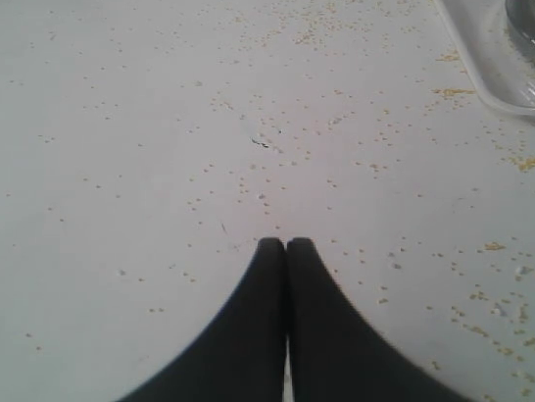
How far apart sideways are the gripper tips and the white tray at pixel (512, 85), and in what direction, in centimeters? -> Approximately 16.1 cm right.
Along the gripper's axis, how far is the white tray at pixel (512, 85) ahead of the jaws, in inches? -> Approximately 9.0 in.
